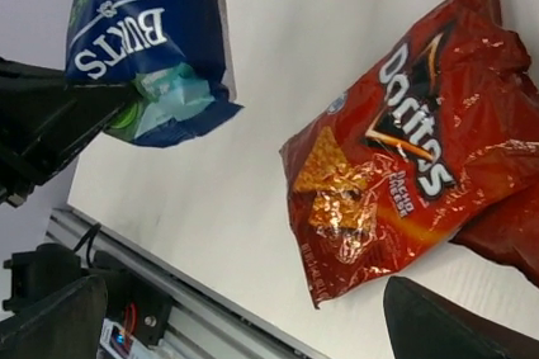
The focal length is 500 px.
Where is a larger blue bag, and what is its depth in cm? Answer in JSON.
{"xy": [146, 24], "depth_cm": 25.8}
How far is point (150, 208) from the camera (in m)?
0.66
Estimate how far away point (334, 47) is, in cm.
46.8
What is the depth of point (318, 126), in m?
0.43
